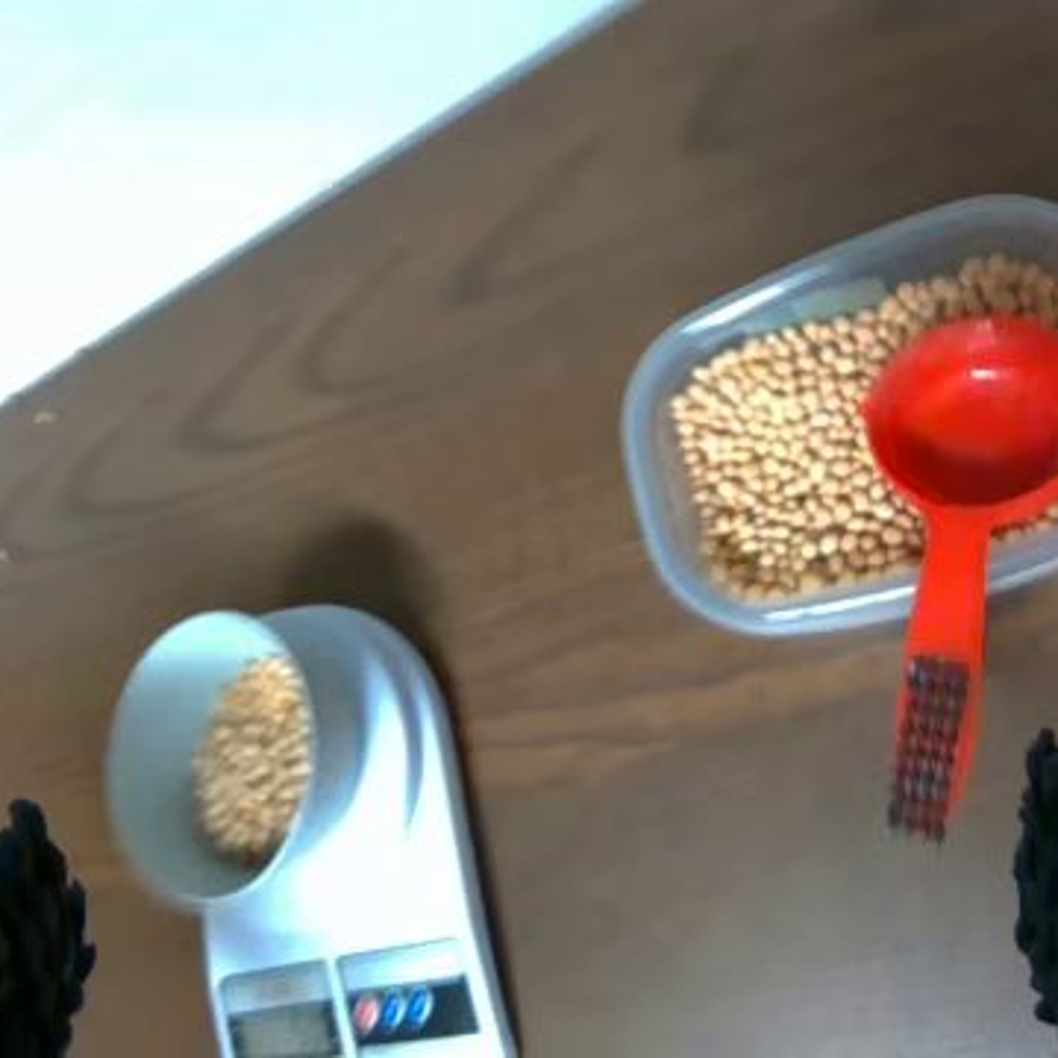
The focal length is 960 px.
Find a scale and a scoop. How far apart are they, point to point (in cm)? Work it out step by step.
Scale: at (348, 936), depth ~ 42.1 cm
Scoop: at (985, 409), depth ~ 30.2 cm
Offset across the image ~ 31.2 cm
Depth offset = 42.1 - 30.2 = 11.9 cm
Straight-line distance = sqrt(offset across the image**2 + depth offset**2) = sqrt(31.2**2 + 11.9**2) = 33.4 cm
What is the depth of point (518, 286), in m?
0.470
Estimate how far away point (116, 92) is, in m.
0.460
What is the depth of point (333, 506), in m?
0.502
